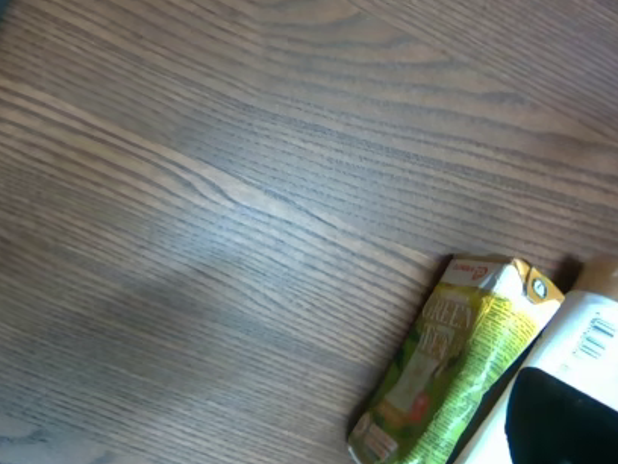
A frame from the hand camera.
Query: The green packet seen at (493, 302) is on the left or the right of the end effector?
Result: right
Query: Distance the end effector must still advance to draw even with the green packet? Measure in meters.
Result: 0.130
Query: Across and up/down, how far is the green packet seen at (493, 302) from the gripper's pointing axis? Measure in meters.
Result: right: 0.125, down: 0.071
